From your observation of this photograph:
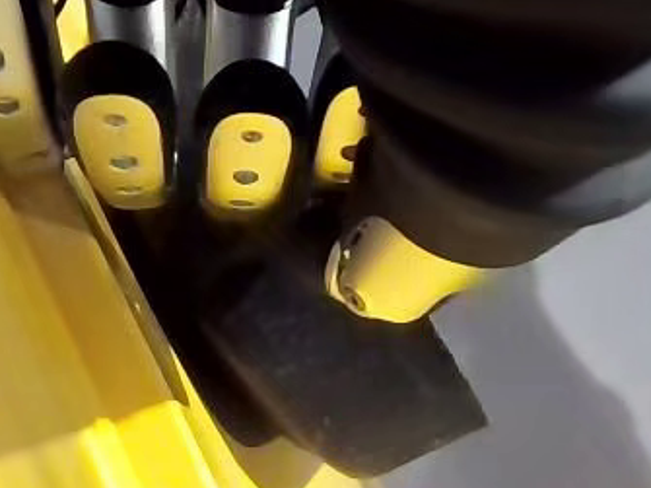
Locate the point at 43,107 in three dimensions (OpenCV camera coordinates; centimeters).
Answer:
(-4.6, -2.2, 9.0)

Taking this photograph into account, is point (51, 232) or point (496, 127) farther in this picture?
point (51, 232)

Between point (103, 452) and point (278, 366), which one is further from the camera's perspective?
point (278, 366)

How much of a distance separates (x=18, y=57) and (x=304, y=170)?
49 mm

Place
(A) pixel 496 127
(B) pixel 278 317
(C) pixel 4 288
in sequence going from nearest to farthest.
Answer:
(A) pixel 496 127, (C) pixel 4 288, (B) pixel 278 317

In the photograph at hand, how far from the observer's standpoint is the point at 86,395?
0.092 m

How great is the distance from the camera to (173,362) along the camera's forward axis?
0.108 meters

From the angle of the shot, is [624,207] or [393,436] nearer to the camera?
[624,207]

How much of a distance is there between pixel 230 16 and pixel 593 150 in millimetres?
61

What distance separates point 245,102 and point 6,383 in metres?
0.058

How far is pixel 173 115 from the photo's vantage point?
0.311 feet

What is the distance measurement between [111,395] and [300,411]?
0.152ft

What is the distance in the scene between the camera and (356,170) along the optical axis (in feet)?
0.296

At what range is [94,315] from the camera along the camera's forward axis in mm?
97

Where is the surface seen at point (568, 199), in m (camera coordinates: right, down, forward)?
(0.028, -0.005, 0.073)

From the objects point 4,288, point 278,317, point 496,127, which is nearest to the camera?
point 496,127

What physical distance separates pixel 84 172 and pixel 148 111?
1.8 centimetres

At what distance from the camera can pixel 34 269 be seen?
9.3 centimetres

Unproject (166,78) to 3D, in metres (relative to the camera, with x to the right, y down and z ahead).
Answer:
(-0.026, -0.027, 0.093)

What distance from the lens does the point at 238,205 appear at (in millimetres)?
109

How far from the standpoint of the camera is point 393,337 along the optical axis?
0.416ft

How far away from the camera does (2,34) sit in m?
0.078

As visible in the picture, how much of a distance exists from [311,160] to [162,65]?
0.031 meters
